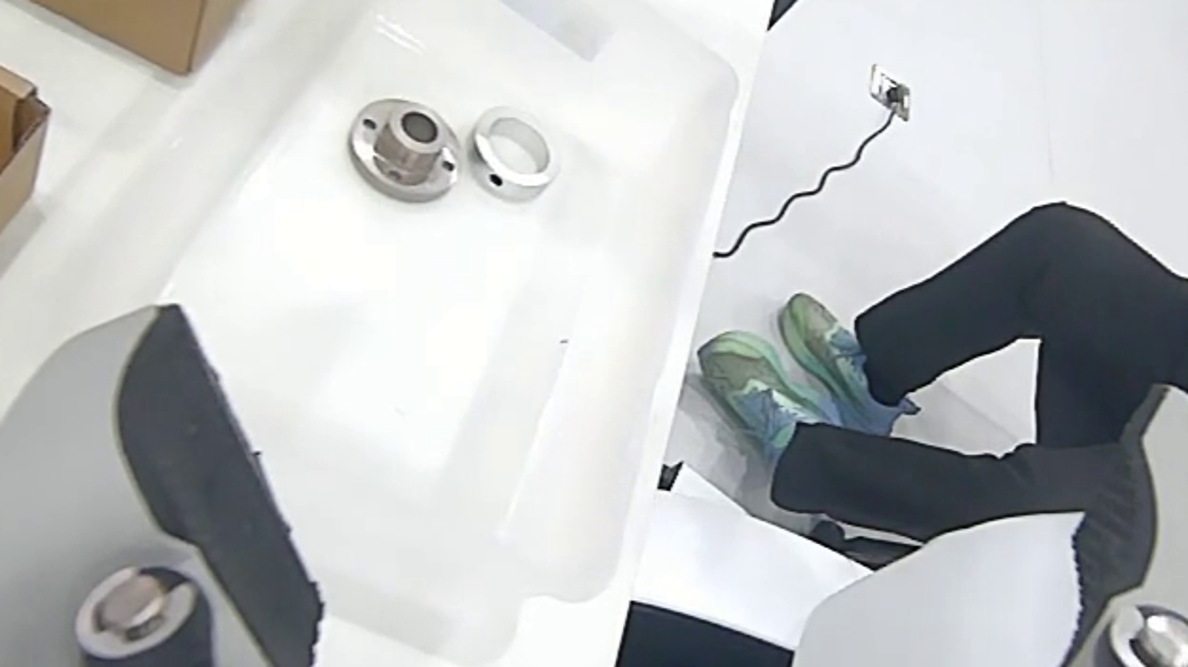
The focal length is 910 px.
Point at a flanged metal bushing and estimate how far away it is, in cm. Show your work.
Pixel: (402, 150)
Edge pixels: (404, 101), (404, 201)
Size in pixels = 201 − 101 = 100 px
Actual size ≈ 5.0 cm
Distance from the camera = focal length × actual size / size in pixels = 910 × 5.0 / 100 = 45.5 cm
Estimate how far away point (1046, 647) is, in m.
0.382
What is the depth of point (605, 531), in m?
0.353
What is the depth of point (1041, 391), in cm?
134.6
